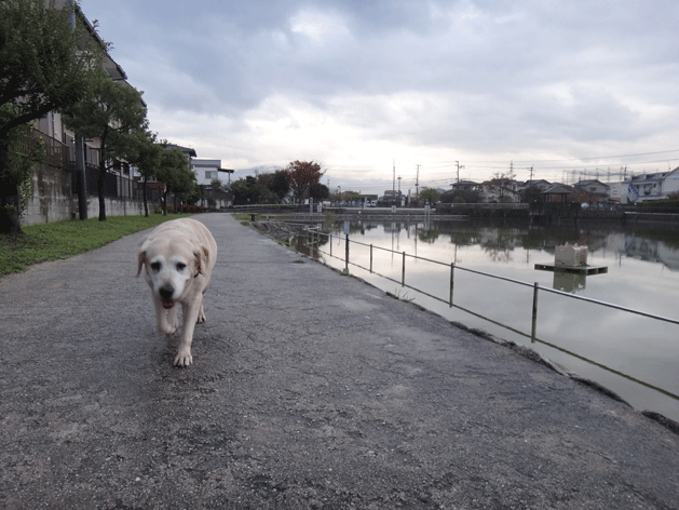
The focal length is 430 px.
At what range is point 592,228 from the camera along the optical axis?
2178 inches

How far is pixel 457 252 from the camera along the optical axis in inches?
999

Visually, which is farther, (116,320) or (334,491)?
(116,320)

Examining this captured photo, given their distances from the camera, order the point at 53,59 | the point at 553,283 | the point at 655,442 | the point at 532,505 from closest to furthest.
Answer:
1. the point at 532,505
2. the point at 655,442
3. the point at 53,59
4. the point at 553,283

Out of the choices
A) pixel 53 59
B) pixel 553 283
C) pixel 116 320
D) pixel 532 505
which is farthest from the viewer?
pixel 553 283

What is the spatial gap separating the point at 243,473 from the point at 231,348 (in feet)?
7.62

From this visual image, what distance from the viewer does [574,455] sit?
2.78 metres

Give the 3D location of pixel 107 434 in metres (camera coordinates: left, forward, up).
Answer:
(1.55, 2.86, -1.20)

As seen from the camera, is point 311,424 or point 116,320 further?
point 116,320

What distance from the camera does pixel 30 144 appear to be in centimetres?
1726

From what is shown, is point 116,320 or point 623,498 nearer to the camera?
point 623,498

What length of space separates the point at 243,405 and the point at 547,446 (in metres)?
2.21

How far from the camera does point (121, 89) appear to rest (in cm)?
2539

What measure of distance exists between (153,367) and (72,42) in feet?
40.0

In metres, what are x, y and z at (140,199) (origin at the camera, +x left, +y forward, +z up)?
(20.22, 43.69, 5.66)

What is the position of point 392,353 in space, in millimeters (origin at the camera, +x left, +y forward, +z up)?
(-584, 4718, -1090)

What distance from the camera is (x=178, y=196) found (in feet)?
229

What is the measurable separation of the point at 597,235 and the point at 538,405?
153 ft

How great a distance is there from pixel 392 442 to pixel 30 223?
788 inches

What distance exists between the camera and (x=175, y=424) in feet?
9.93

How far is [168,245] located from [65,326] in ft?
8.96

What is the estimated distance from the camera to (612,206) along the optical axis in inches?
2851

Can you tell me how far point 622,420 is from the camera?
3.32m
